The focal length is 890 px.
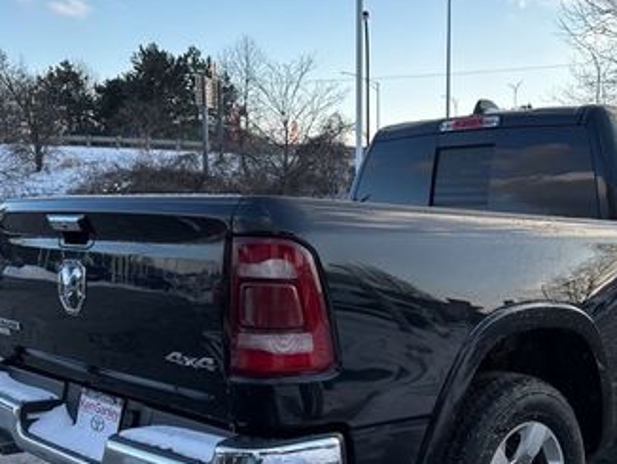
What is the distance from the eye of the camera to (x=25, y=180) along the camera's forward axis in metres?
50.9

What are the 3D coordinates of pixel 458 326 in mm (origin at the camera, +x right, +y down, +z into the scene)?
(520, 327, 3019)

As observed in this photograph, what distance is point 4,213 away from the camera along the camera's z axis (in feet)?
13.2

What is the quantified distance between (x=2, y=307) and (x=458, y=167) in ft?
7.40

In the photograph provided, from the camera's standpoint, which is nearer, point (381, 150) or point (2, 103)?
point (381, 150)

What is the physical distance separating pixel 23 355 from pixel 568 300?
2.28m

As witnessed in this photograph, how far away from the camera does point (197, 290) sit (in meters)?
2.81

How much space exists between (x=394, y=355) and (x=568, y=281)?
0.96 metres

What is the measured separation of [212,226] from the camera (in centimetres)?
276

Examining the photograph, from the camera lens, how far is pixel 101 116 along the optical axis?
215 feet

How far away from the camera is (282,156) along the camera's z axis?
36.9 metres

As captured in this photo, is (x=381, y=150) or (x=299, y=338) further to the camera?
(x=381, y=150)

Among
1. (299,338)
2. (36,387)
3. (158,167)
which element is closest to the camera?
(299,338)

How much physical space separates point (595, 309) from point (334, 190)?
32.2 meters

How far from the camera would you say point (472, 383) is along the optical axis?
10.5 ft

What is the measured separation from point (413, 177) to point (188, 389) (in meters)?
2.25

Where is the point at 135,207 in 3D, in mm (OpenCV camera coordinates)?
(-582, -81, 3129)

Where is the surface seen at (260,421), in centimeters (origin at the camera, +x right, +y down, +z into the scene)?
(-14, 55, 261)

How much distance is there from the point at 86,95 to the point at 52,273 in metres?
66.1

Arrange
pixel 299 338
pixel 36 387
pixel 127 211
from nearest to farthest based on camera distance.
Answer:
pixel 299 338, pixel 127 211, pixel 36 387

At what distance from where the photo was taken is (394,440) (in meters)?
2.84

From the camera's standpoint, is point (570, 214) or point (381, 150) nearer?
point (570, 214)

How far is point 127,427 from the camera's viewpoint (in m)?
3.12
